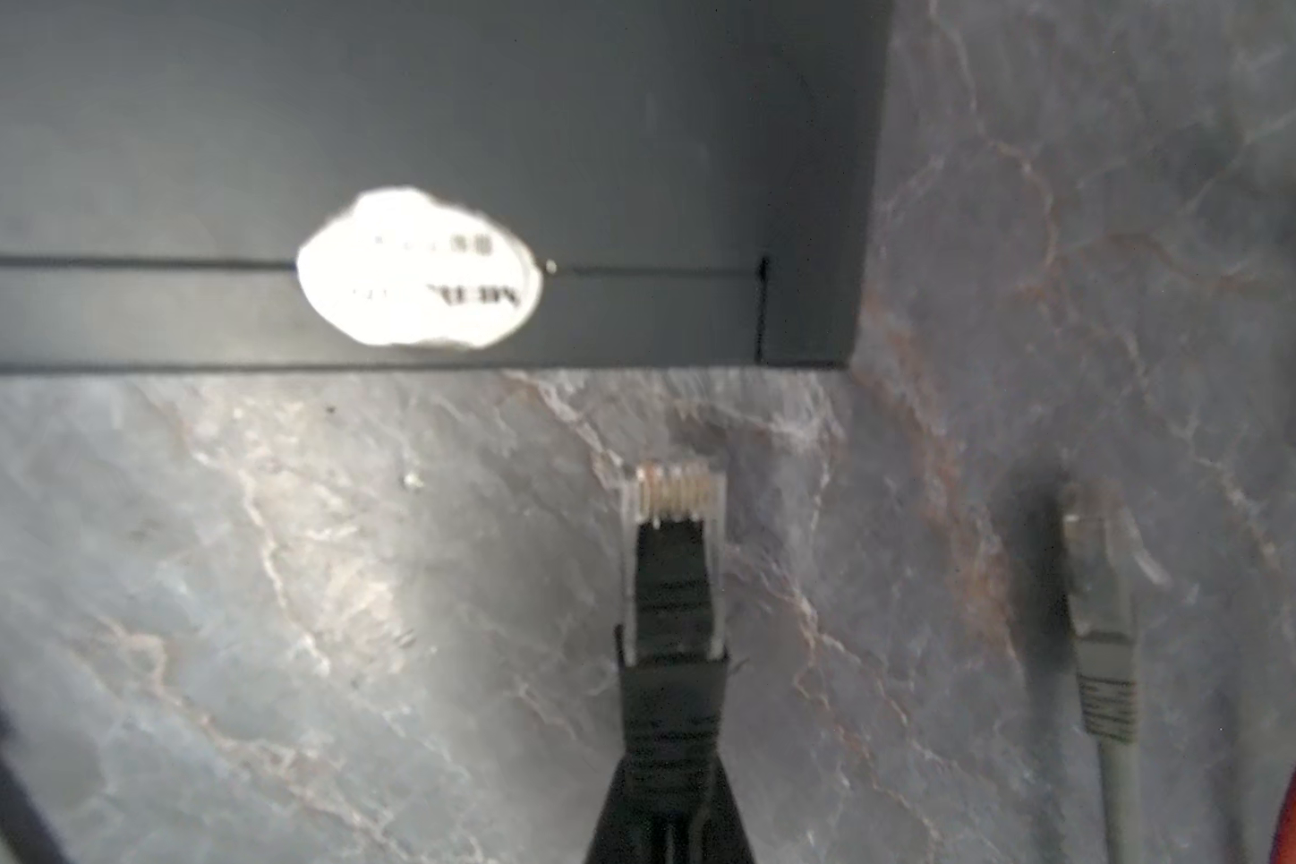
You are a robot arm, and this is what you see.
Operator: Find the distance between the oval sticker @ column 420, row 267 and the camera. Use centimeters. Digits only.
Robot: 5.5
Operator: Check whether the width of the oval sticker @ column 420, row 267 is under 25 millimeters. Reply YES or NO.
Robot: YES
